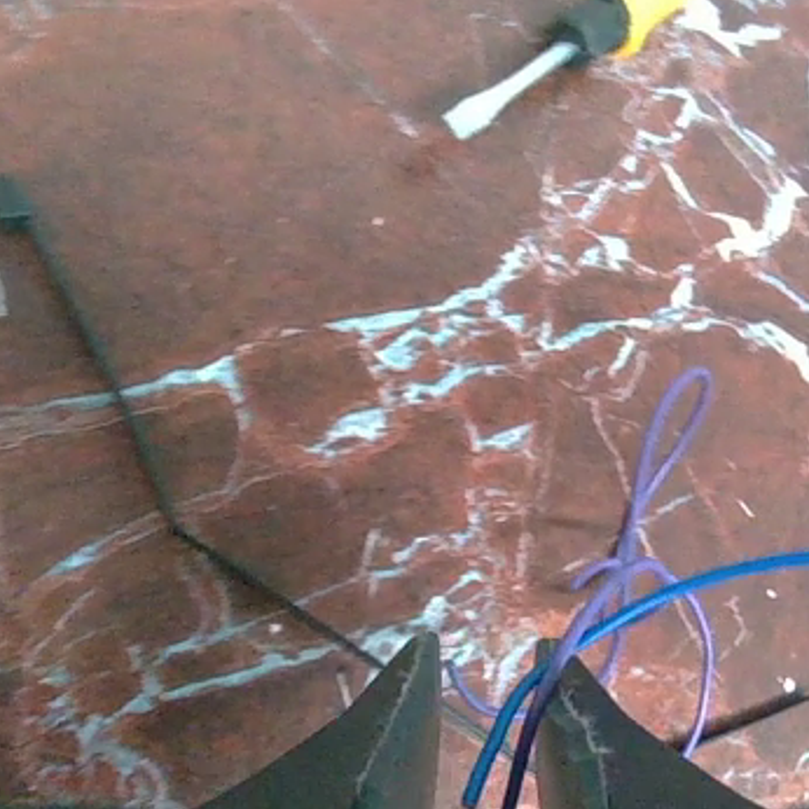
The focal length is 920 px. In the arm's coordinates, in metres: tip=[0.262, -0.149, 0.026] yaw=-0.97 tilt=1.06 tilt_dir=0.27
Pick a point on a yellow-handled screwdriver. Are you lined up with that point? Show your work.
Yellow-handled screwdriver: at (613, 17)
Going straight down, the gripper lands at: (365, 645)
Error right in the picture ≈ 0.054 m
Error up in the picture ≈ 0.144 m
Picture right, in the arm's axes = (cos(yaw), sin(yaw)) = (cos(-0.97), sin(-0.97)) = (0.565, -0.825)
Picture up, in the arm's axes = (-sin(yaw), cos(yaw)) = (0.825, 0.565)
Move = error right × picture right + error up × picture up = 0.054 × (0.565, -0.825) + 0.144 × (0.825, 0.565) = (0.149, 0.037) m
New position = tip + move = (0.262, -0.149) + (0.149, 0.037) = (0.411, -0.112) m
Distance to move = √(0.149² + 0.037²) = 0.154 m
Lined up (within 0.02 m)? 0.154 ≥ 0.02, so no
